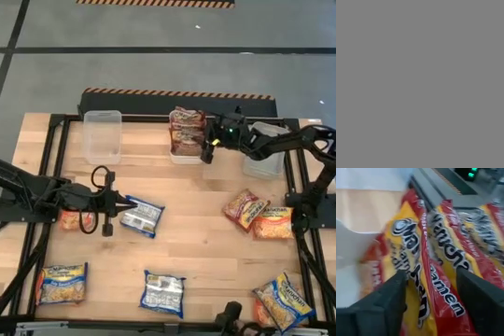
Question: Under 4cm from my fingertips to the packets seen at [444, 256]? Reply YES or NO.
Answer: YES

